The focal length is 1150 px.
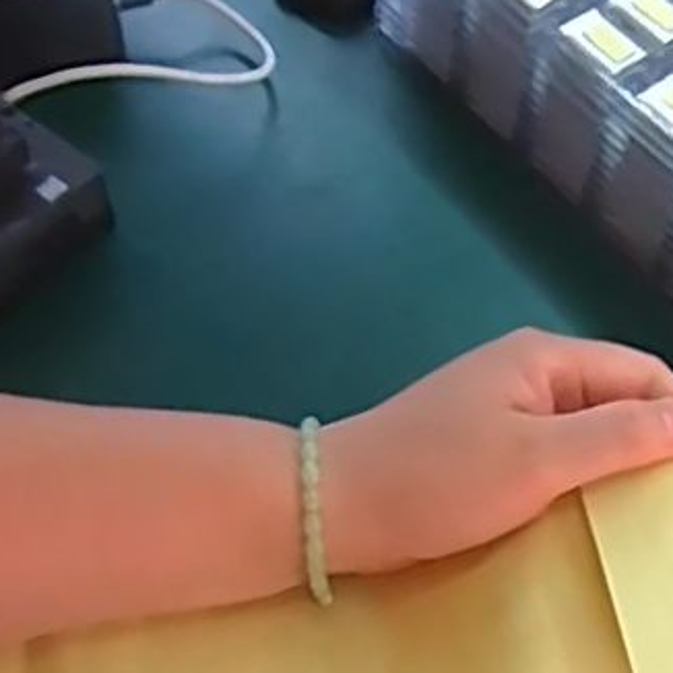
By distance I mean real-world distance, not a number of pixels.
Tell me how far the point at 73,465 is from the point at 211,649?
0.253 ft

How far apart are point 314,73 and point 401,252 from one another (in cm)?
9.5

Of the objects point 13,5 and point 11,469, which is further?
point 13,5

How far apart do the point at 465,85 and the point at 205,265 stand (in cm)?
13.8

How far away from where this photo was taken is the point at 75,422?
0.375m

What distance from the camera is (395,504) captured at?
0.352 metres

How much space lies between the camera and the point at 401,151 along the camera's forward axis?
0.513m

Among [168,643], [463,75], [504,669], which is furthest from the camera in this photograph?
[463,75]

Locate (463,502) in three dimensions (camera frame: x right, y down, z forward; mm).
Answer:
(39, 51, 349)

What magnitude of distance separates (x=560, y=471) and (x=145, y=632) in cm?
14.6

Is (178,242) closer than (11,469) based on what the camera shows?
No

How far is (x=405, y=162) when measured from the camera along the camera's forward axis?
1.676 ft

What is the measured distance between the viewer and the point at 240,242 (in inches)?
19.32

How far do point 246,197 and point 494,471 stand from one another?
202mm

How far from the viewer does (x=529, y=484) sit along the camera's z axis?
34.5cm

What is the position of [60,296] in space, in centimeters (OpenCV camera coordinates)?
(-10.9, -1.6, 46.0)

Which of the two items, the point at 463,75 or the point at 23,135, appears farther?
the point at 463,75

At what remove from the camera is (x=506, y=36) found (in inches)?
18.39

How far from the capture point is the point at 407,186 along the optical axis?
511 mm

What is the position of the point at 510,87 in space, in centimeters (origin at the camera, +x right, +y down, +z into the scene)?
(7.3, -10.4, 47.9)

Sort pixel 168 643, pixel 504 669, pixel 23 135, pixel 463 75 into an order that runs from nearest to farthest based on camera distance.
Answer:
1. pixel 504 669
2. pixel 168 643
3. pixel 23 135
4. pixel 463 75

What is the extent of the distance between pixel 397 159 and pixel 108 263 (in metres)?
0.134

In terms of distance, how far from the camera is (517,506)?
0.348 meters
